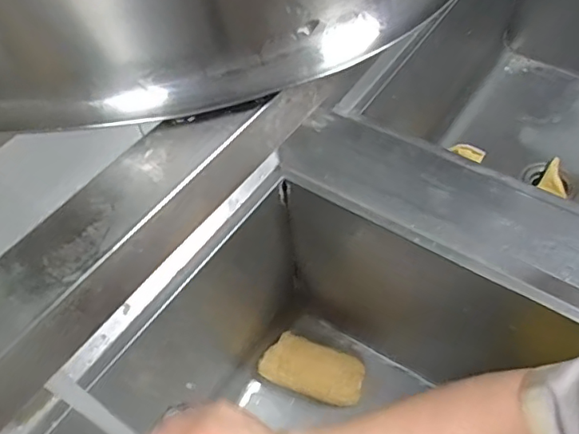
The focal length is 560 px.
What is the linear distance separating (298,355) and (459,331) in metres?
0.301

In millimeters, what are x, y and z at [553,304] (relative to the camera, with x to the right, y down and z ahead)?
(299, 99, 620)

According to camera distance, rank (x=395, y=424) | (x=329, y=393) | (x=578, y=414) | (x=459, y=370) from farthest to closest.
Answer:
(x=329, y=393)
(x=459, y=370)
(x=395, y=424)
(x=578, y=414)

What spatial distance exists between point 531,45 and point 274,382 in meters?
1.101

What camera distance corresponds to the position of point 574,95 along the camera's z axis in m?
1.407

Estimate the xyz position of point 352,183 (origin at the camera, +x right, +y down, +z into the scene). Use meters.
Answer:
(0.083, -0.044, 0.736)

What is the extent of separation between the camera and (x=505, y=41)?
1444 mm

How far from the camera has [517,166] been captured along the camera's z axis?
133.5 centimetres

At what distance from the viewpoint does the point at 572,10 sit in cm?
133.7

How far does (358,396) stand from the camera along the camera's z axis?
93.0cm

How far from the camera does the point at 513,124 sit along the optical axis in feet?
4.479

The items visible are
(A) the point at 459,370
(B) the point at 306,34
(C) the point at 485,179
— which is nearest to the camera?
(B) the point at 306,34

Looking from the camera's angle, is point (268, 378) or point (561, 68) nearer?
point (268, 378)

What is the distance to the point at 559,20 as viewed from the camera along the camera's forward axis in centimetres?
136.7

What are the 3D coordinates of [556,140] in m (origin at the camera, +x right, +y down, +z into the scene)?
(0.648, -0.187, 1.330)

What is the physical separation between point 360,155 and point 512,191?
20.6cm

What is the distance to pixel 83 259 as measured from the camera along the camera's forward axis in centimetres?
16.0

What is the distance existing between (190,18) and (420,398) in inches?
12.78

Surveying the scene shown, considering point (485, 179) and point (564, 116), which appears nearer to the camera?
point (485, 179)

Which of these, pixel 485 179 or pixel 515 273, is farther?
pixel 485 179

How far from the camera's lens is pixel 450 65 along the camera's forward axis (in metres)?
1.457

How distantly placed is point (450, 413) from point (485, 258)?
0.286 m

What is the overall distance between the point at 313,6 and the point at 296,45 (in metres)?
0.078
